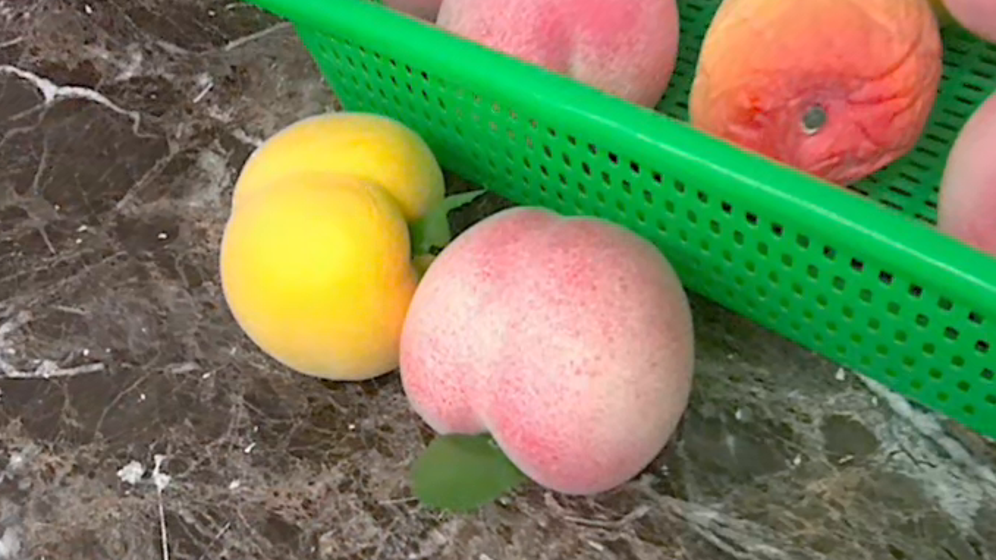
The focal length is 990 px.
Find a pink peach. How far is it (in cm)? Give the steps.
Pixel: (550, 314)
Edge pixels: (426, 276), (683, 408)
Apparent span = √((683 − 426)² + (408 − 276)²) = 289 px
Real span ≈ 7.8 cm
Depth = focal length × real span ÷ apparent span = 990 × 7.8 ÷ 289 = 26.7 cm
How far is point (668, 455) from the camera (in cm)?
31.4
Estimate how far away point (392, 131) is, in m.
0.318
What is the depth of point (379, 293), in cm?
30.3
